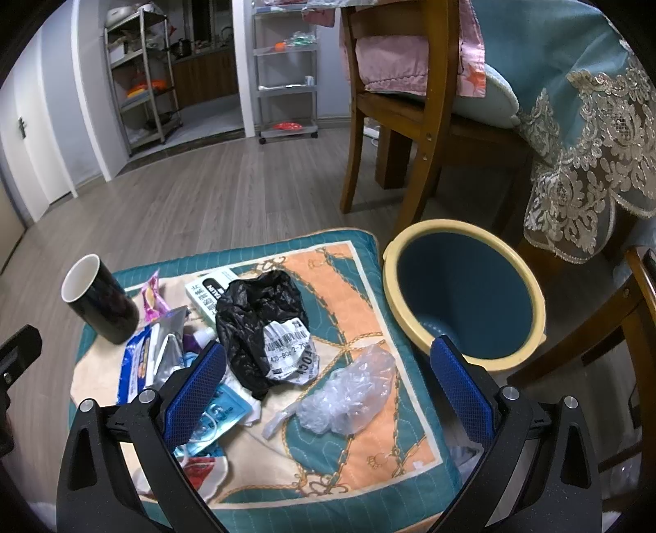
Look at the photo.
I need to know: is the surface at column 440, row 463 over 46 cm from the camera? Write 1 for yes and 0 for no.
0
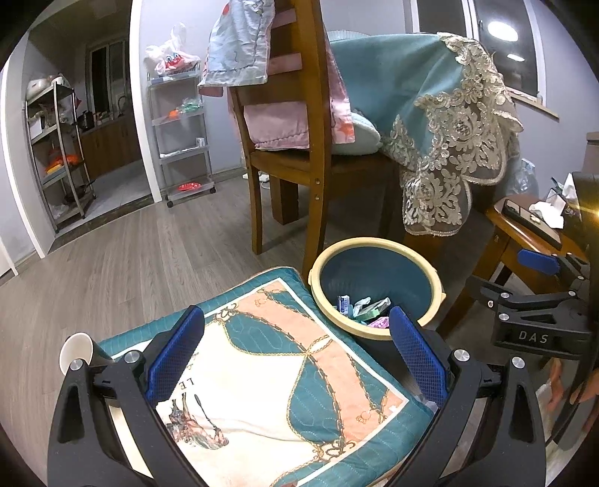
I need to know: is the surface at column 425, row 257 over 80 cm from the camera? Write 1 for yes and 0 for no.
0
